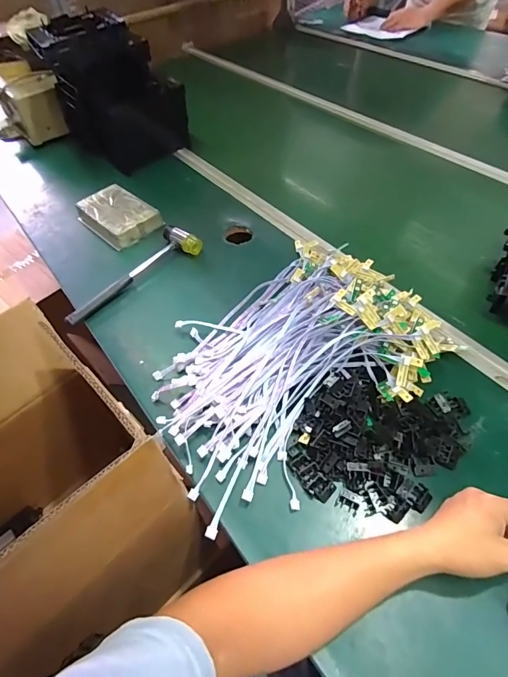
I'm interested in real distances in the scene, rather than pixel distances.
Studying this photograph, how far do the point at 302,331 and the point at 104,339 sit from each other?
31.6cm

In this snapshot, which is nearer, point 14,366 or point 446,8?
point 14,366

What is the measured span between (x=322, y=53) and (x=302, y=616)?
2082 mm

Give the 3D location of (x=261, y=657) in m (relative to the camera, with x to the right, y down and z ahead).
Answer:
(0.006, 0.270, 0.339)

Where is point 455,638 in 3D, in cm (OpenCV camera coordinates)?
(19.2, 28.6, 38.8)

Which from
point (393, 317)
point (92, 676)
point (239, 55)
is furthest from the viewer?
point (239, 55)

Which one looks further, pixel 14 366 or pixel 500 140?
pixel 500 140

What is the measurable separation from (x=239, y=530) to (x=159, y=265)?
467mm

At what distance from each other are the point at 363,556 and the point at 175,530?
0.710 ft

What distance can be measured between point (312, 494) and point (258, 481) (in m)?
0.063

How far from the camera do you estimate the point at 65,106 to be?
3.300 feet

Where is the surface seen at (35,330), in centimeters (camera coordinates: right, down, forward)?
(-28.1, -1.0, 50.1)

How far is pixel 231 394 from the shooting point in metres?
0.509

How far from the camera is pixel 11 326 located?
481mm

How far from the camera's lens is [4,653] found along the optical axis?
318 mm

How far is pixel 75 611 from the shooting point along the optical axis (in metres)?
0.372

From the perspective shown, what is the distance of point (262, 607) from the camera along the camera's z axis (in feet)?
1.143

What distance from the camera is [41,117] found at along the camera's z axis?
0.993 m

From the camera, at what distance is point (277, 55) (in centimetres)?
171.3

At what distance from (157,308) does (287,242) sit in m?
0.266

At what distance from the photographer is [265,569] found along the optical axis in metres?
0.372

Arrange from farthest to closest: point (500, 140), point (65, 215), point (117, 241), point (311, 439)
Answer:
point (500, 140) > point (65, 215) > point (117, 241) > point (311, 439)

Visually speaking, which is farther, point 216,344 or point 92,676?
point 216,344
